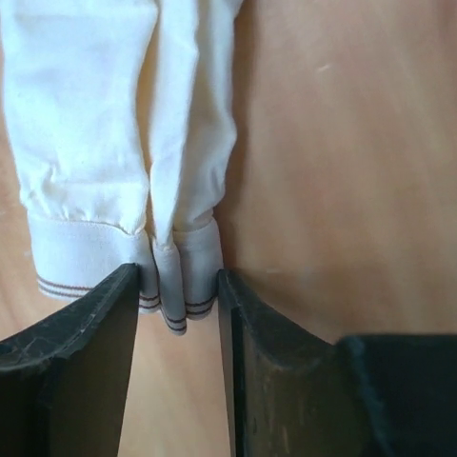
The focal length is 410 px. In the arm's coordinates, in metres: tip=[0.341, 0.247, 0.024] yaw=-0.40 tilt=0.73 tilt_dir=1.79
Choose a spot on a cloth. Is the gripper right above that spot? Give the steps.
Cloth: pixel (118, 83)
Where the gripper would land: (177, 275)
Gap right in the picture: about -0.016 m
Gap up in the picture: about 0.067 m
Picture right, in the arm's axes = (cos(yaw), sin(yaw)) = (cos(-0.40), sin(-0.40)) = (0.921, -0.389)
Picture up, in the arm's axes = (-sin(yaw), cos(yaw)) = (0.389, 0.921)
Move = gap right * picture right + gap up * picture up = -0.016 * (0.921, -0.389) + 0.067 * (0.389, 0.921) = (0.011, 0.068) m
Goal = tip + move = (0.341, 0.247) + (0.011, 0.068) = (0.352, 0.315) m
Length of the move = sqrt(0.011^2 + 0.068^2) = 0.069 m
Lined up (within 0.02 m)? 0.069 >= 0.02, so no
